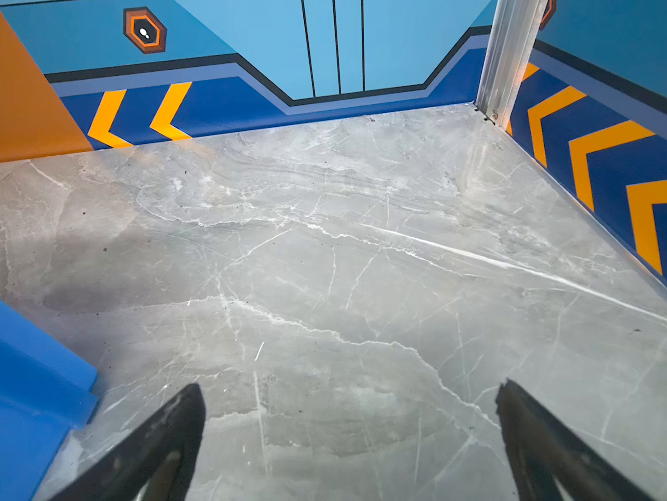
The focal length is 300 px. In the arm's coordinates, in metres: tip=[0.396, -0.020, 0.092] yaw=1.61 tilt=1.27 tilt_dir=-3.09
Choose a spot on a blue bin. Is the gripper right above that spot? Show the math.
Blue bin: pixel (16, 384)
Spot straight below the gripper: (357, 456)
Error right in the picture ≈ -0.150 m
Error up in the picture ≈ 0.019 m
Picture right, in the arm's axes = (cos(yaw), sin(yaw)) = (cos(1.61), sin(1.61)) = (-0.039, 0.999)
Picture up, in the arm's axes = (-sin(yaw), cos(yaw)) = (-0.999, -0.039)
Move = error right × picture right + error up × picture up = -0.150 × (-0.039, 0.999) + 0.019 × (-0.999, -0.039) = (-0.013, -0.151) m
Goal = tip + move = (0.396, -0.020) + (-0.013, -0.151) = (0.383, -0.171) m
Distance to move = √((-0.013)² + (-0.151)²) = 0.152 m
Lined up (within 0.02 m)? 0.152 ≥ 0.02, so no
